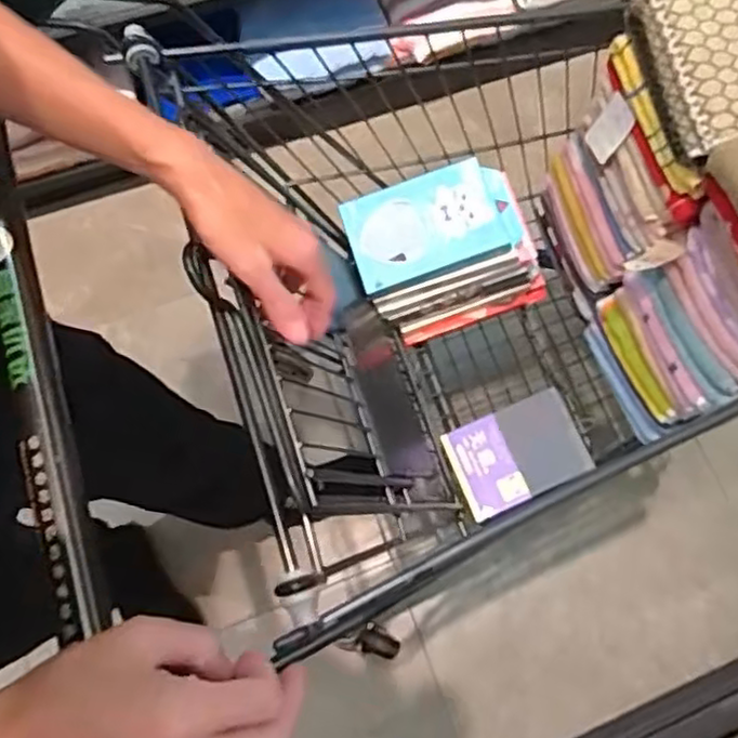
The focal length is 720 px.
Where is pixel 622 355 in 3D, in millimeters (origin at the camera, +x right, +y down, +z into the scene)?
(307, -18, 841)

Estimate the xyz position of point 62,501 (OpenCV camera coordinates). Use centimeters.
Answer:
(-15.9, 6.8, 40.6)

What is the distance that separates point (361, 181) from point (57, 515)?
0.54 meters

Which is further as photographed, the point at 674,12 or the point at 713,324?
the point at 713,324

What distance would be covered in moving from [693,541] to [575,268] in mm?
678

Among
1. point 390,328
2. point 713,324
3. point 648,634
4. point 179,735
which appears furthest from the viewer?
point 648,634

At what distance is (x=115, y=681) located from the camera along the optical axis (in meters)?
0.33

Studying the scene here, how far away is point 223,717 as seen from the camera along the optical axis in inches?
12.97

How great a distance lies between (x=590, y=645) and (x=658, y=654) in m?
0.11

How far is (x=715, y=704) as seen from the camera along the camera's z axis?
1111 mm

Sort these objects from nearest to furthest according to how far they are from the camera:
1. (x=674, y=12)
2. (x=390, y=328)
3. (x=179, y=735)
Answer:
(x=179, y=735) < (x=674, y=12) < (x=390, y=328)

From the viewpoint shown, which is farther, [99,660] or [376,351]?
[376,351]

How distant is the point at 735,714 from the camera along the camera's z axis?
1.08 meters

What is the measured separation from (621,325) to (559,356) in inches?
5.17

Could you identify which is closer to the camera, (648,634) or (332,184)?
(332,184)

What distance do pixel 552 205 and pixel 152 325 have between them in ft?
2.58

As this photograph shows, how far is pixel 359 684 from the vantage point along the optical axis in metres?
1.26

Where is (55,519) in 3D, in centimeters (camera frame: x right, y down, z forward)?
(-16.1, 7.6, 40.3)

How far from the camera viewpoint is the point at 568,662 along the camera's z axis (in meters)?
1.25

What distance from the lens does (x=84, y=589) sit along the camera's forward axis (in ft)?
1.29

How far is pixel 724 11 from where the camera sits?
60.0cm

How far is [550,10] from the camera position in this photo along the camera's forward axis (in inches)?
53.79

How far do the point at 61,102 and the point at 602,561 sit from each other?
3.912 ft
